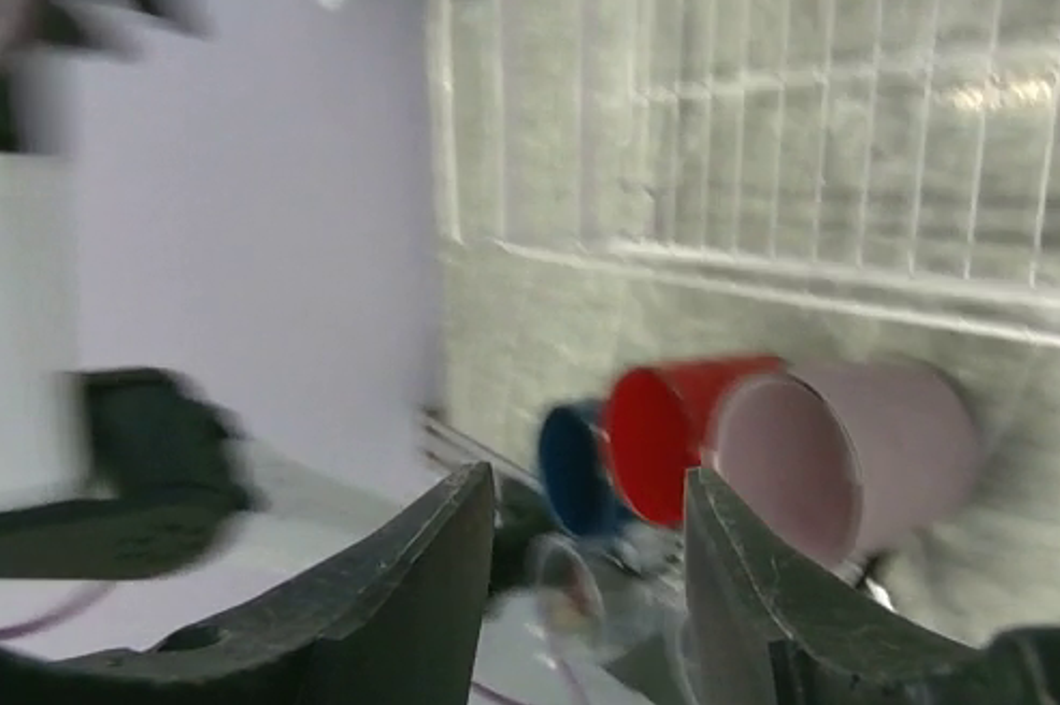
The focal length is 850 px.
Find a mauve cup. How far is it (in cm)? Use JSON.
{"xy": [828, 458], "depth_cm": 42.5}
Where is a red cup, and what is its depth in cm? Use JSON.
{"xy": [656, 420], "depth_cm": 48.8}
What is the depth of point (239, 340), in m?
0.826
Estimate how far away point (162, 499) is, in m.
0.394
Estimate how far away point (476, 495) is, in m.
0.133
